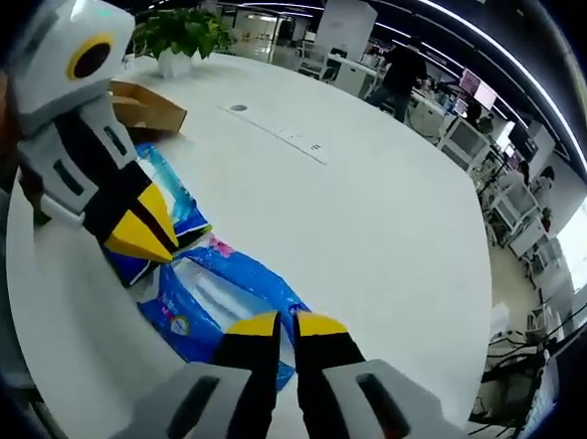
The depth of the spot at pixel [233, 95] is 47.8 centimetres.
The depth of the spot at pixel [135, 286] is 15.6 centimetres.
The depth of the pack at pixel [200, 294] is 12.5 centimetres.
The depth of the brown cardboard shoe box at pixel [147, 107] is 21.5 centimetres.
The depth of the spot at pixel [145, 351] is 12.3 centimetres.
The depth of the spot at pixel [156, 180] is 20.0 centimetres.
